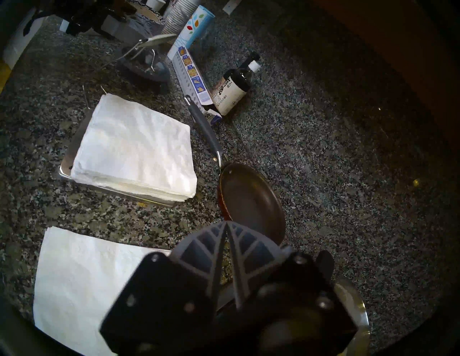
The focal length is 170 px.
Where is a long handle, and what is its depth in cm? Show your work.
Location: (208, 132)
Edge pixels: (186, 95), (221, 154)
Size in the image = sqrt((221 - 186)^2 + (154 - 95)^2) = 69 px
Actual size: about 15.6 cm
Depth = focal length * actual size / size in the image = 170 * 15.6 / 69 = 38.4 cm
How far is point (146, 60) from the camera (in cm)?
43.7
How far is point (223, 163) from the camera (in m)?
0.390
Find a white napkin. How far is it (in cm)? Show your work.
Location: (135, 150)
Edge pixels: (83, 136), (192, 157)
Size in the image = sqrt((192 - 83)^2 + (157 - 136)^2) = 111 px
Actual size: about 17.2 cm
Depth = focal length * actual size / size in the image = 170 * 17.2 / 111 = 26.3 cm
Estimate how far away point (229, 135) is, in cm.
57.4
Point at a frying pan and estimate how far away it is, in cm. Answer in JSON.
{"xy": [248, 200], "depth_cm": 42.4}
